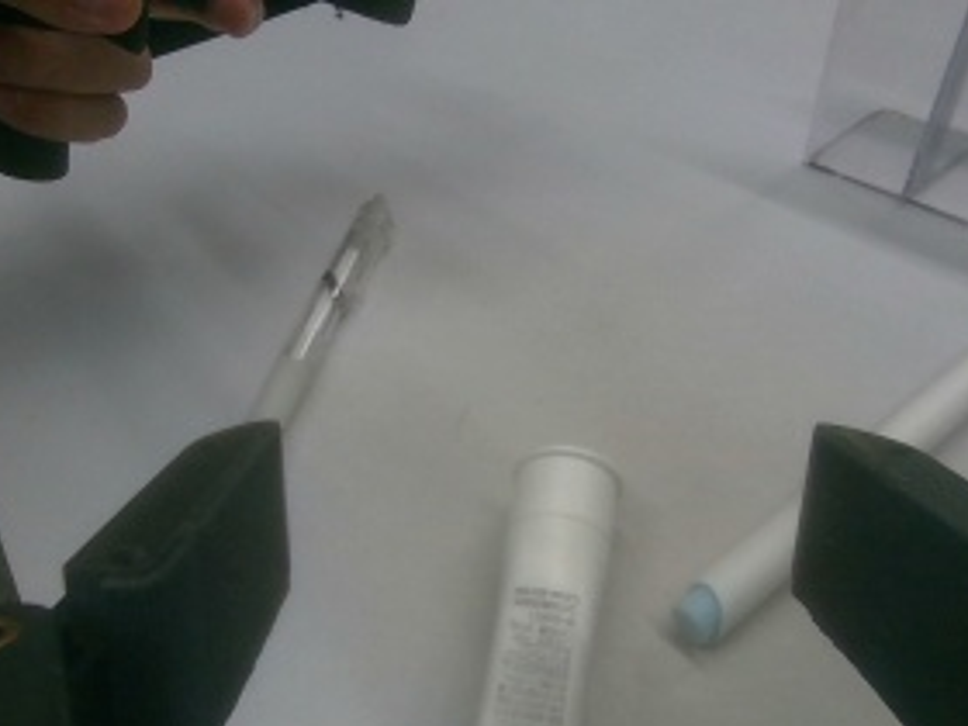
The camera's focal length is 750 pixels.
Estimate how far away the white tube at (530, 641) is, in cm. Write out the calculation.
Physical size ≈ 1.8 cm
Edge pixels: (495, 635), (587, 651)
Size in pixels = √((587 - 495)² + (651 - 635)²) = 93 px
Distance from the camera = focal length · physical size / size in pixels = 750 · 1.8 / 93 = 14.5 cm
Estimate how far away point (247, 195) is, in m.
0.314
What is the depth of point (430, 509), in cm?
19.8
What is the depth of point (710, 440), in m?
0.205
